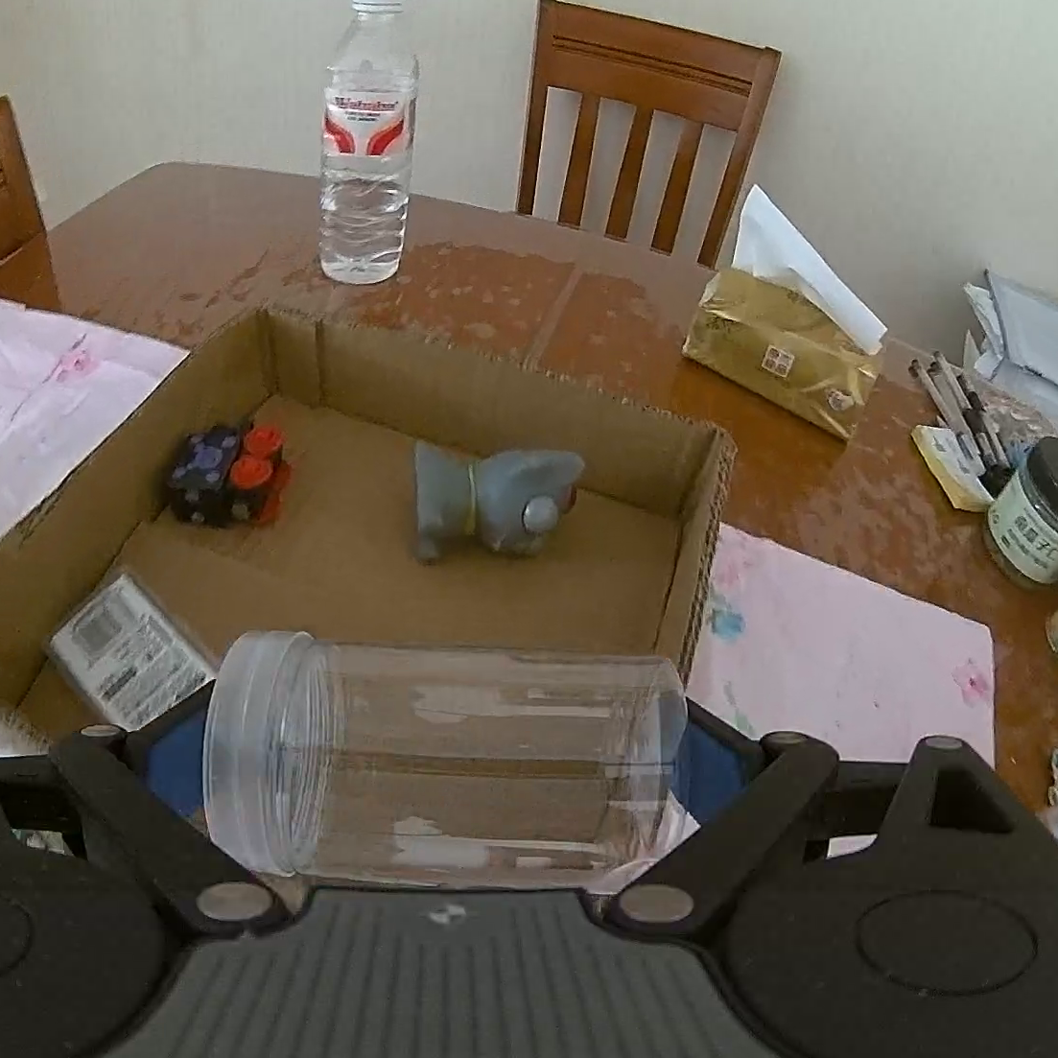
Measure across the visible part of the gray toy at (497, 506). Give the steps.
Real span ≈ 6.4 cm
Edges: (416, 501), (566, 511)
Span in the image = √((566 − 416)² + (511 − 501)²) = 150 px
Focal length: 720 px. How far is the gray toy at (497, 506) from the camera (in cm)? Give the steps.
Depth = focal length × real span ÷ span in the image = 720 × 6.4 ÷ 150 = 30.7 cm
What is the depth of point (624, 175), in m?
1.05
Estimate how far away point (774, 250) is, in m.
0.39
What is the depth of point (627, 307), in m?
0.51
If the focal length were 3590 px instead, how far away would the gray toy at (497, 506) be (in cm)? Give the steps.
Depth = focal length × real span ÷ span in the image = 3590 × 6.4 ÷ 150 = 153.2 cm
